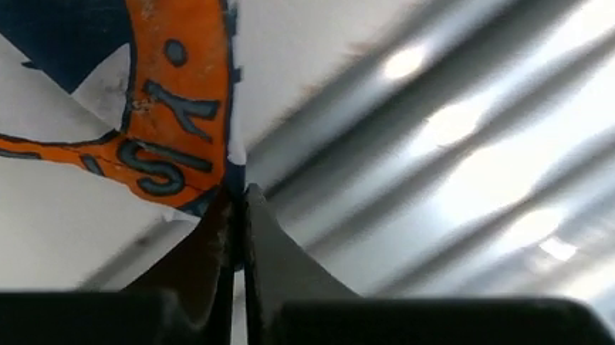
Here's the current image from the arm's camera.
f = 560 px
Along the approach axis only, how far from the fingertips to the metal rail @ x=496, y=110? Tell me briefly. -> The gripper's remaining advance to be level with the metal rail @ x=496, y=110 is 0.025 metres.
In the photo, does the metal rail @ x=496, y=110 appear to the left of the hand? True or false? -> false
